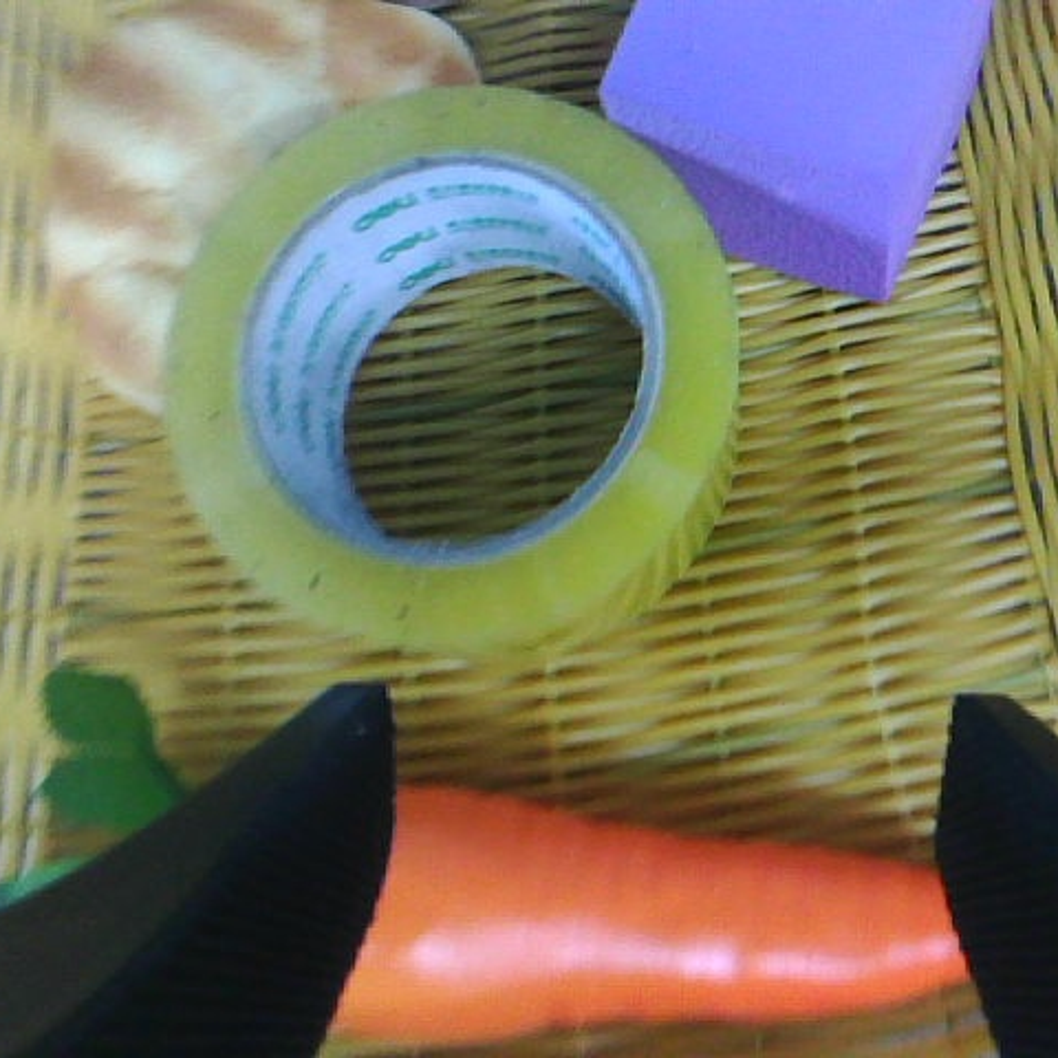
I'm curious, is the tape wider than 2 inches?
yes
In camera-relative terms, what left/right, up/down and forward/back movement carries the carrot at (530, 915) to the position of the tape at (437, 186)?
left: 0.9 inches, then up: 5.4 inches, then forward: 1.1 inches
